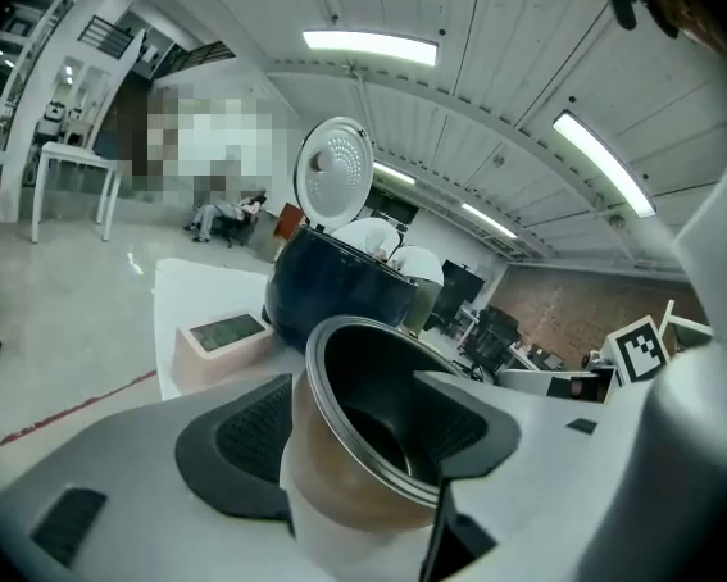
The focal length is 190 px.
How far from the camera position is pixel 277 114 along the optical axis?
271.0 centimetres

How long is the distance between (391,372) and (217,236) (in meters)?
3.292

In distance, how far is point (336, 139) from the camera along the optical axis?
0.345 meters

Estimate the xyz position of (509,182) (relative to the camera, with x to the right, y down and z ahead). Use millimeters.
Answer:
(2236, -1597, 2293)

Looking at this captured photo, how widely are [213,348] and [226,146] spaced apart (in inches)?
189.58

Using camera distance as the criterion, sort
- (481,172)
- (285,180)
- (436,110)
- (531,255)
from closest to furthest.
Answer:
(436,110), (481,172), (285,180), (531,255)

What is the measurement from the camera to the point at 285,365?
0.931ft

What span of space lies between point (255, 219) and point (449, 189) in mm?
3589

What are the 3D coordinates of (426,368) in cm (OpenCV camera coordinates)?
(8.7, 10.8, 25.4)

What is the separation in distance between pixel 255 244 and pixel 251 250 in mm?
122

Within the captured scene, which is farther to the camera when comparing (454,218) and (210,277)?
(454,218)

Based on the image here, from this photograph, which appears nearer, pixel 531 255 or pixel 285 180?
pixel 285 180

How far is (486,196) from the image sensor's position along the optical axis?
3.087 metres

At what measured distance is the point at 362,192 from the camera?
1.677 ft

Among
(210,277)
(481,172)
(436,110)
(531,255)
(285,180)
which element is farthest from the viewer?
(531,255)

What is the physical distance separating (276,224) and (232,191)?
119.6 cm

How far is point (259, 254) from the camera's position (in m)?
2.807

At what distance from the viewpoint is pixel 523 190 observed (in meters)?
2.234

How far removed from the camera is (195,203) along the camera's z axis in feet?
8.859

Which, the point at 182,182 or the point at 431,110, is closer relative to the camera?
the point at 431,110

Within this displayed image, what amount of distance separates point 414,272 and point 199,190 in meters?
4.106

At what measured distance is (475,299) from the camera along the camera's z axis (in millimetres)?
4846

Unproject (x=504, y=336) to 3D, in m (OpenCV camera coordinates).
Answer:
(2.105, 0.699, 2.535)
